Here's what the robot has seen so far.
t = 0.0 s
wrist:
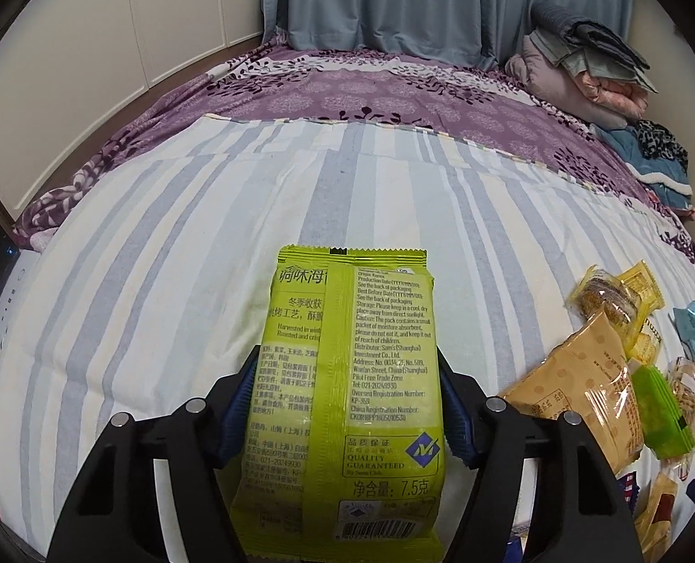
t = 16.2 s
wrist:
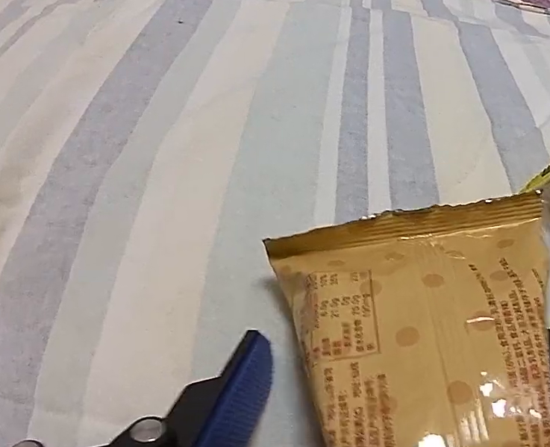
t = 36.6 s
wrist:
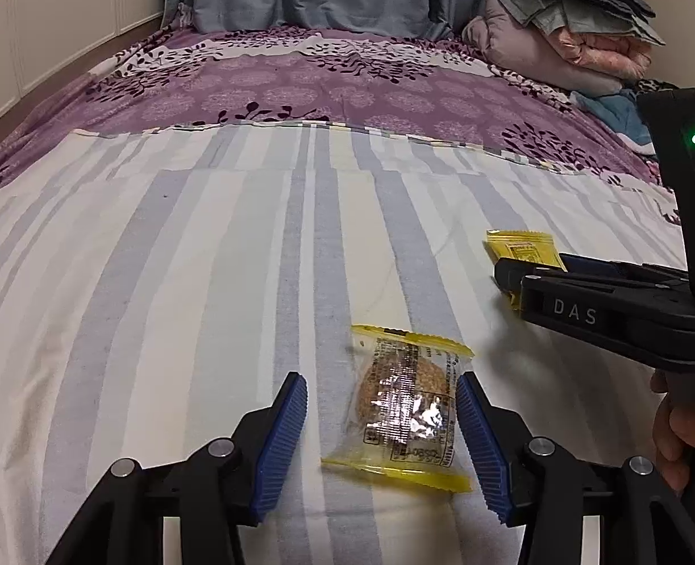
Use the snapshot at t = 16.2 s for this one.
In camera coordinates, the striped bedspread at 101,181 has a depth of 173 mm.
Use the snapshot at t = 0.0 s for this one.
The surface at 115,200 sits 218 mm from the camera.
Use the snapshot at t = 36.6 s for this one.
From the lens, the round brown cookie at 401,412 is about 120 mm away.
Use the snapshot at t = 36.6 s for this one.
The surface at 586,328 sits 104 mm from the camera.
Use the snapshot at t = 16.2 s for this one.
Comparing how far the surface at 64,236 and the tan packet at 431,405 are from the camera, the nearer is the tan packet at 431,405.
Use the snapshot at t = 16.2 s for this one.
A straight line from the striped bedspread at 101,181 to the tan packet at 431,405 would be 144 mm long.
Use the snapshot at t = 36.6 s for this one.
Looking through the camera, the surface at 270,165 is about 379 mm away.
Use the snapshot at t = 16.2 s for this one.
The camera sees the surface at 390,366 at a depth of 91 mm.
